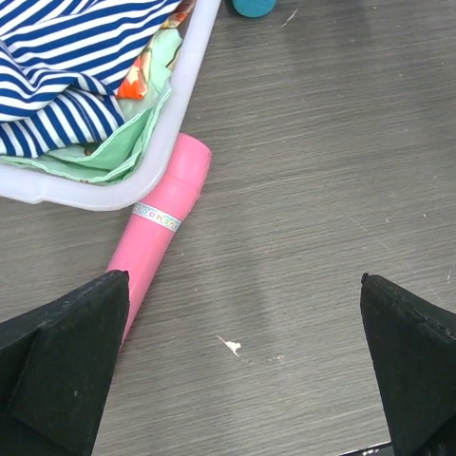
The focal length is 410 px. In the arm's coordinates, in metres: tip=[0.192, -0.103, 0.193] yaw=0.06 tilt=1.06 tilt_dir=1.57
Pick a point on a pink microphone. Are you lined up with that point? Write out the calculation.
Pink microphone: pixel (156, 229)
Where the gripper would land if lowered straight down: (224, 294)
Offset right in the image ≈ -0.051 m
Offset up in the image ≈ 0.045 m
Image right, in the arm's axes = (cos(yaw), sin(yaw)) = (cos(0.06), sin(0.06)) = (0.998, 0.060)
Image up, in the arm's axes = (-sin(yaw), cos(yaw)) = (-0.060, 0.998)
Move = offset right × image right + offset up × image up = -0.051 × (0.998, 0.060) + 0.045 × (-0.060, 0.998) = (-0.054, 0.042) m
Goal = tip + move = (0.192, -0.103) + (-0.054, 0.042) = (0.138, -0.061) m
Length of the move = √((-0.054)² + 0.042²) = 0.068 m
Lined up (within 0.02 m)? 0.068 ≥ 0.02, so no
